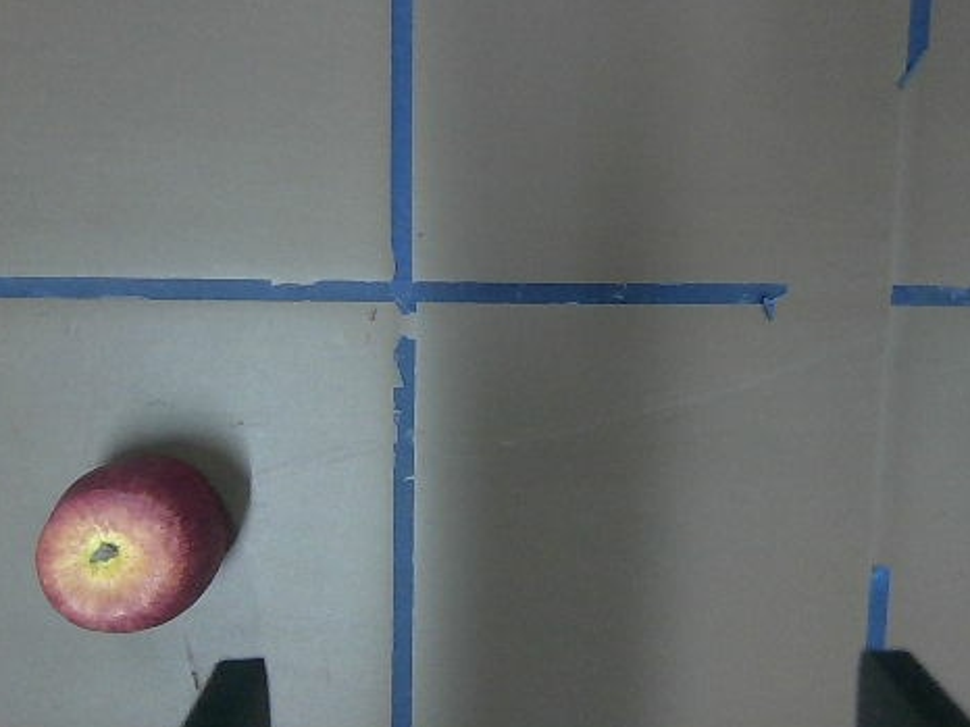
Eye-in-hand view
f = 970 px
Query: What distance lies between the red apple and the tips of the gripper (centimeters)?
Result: 30.3 centimetres
